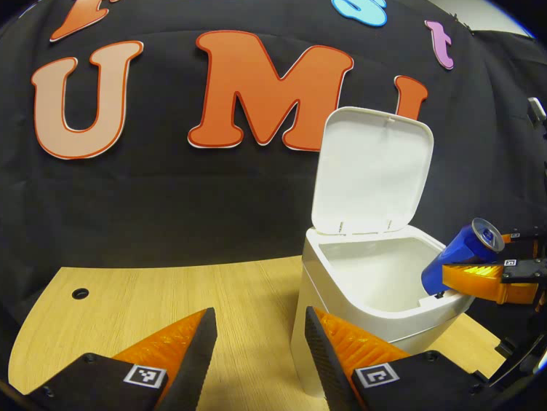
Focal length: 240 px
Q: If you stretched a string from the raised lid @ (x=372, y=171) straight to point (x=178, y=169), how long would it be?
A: Looks like 380 mm.
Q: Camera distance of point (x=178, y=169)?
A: Approximately 461 mm.
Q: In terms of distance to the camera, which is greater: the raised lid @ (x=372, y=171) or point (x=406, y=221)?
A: I think point (x=406, y=221).
